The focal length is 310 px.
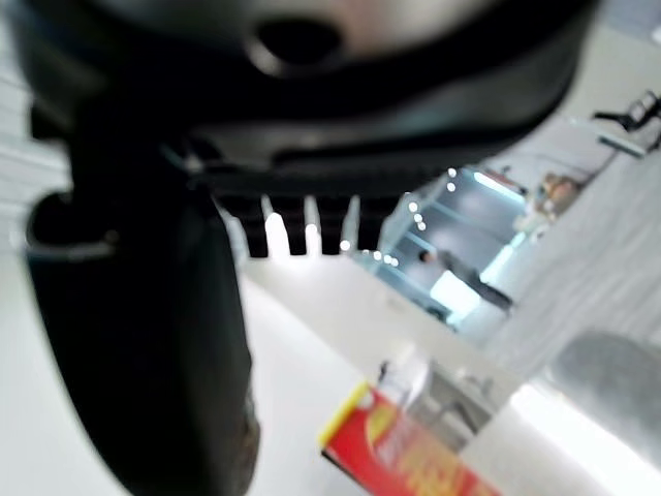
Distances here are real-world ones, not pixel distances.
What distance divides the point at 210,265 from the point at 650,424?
44.4 cm

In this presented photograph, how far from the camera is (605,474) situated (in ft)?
0.984

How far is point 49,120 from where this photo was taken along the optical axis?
4.9 cm

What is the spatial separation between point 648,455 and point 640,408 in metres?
0.062

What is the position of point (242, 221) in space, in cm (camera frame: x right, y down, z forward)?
(-3.2, -1.3, 11.6)

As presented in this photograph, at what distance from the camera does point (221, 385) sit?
7.0 cm

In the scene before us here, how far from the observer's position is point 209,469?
6.9cm

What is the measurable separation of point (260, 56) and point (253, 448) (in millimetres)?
97

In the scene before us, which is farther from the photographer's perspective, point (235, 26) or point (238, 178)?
point (238, 178)

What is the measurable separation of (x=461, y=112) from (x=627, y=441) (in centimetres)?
43.3

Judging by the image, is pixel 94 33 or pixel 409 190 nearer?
pixel 94 33

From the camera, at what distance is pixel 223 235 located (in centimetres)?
6.6

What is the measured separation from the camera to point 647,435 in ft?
0.961

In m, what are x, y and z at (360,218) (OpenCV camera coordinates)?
(0.014, -0.017, 0.135)

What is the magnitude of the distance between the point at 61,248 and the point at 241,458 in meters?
0.066

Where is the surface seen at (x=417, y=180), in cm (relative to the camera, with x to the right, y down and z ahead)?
(2.0, -1.7, 7.0)

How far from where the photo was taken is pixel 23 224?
0.049m

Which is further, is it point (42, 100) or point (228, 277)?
point (228, 277)

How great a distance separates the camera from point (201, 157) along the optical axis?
0.175 ft

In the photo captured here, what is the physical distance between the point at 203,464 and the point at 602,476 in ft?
1.350

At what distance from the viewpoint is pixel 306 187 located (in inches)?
2.83
